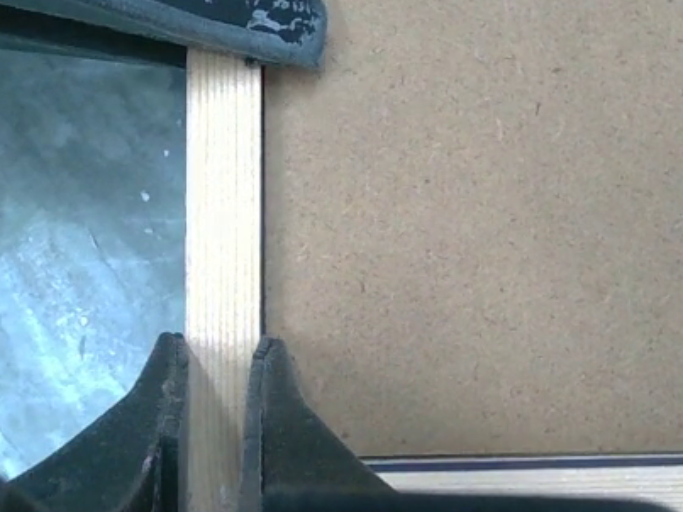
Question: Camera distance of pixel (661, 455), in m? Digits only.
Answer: 0.158

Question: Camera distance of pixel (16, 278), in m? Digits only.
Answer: 0.228

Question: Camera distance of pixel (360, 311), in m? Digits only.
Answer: 0.156

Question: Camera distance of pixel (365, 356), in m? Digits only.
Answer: 0.155

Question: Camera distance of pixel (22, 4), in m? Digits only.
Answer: 0.119

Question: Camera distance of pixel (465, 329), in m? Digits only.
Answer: 0.159

